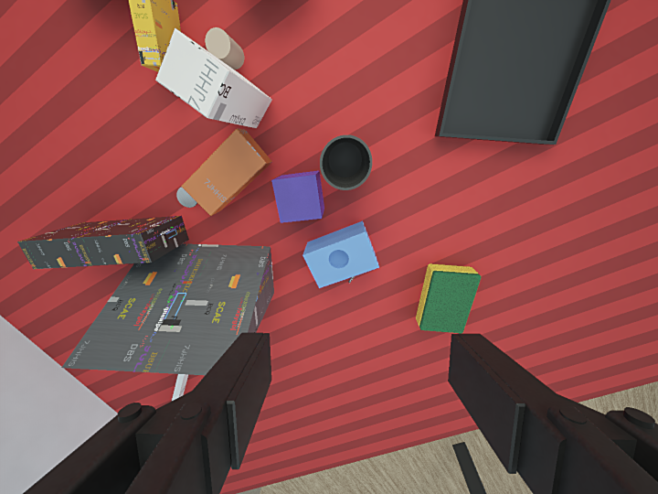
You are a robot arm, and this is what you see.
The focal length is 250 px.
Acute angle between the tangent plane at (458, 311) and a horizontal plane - 0°
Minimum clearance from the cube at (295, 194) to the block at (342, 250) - 3.1 centimeters
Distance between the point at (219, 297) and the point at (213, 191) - 11.4 centimeters
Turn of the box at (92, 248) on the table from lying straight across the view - 5°
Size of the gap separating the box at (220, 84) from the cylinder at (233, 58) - 0.5 centimeters
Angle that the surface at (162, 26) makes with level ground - 90°
